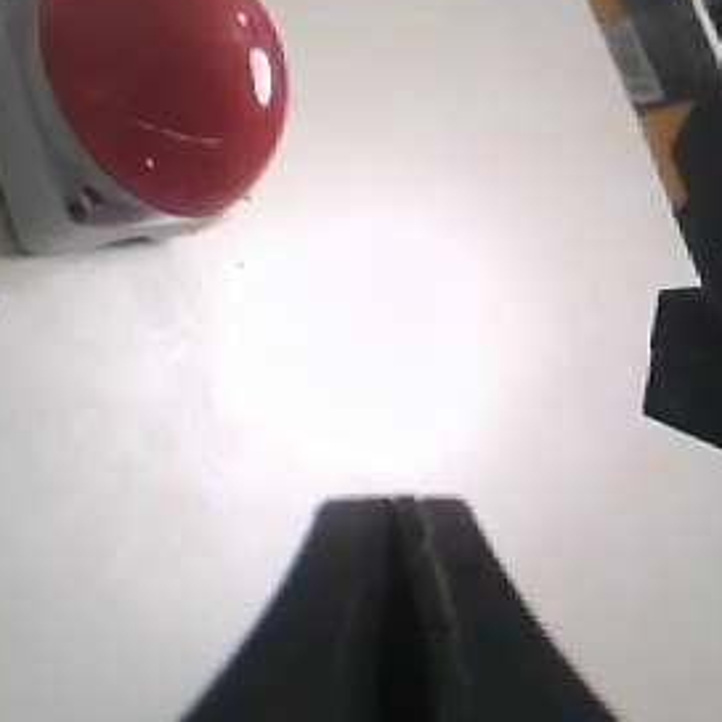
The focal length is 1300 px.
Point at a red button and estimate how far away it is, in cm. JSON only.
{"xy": [165, 65], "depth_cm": 37.2}
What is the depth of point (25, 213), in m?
0.38
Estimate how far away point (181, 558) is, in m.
0.41
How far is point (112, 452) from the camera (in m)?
0.40
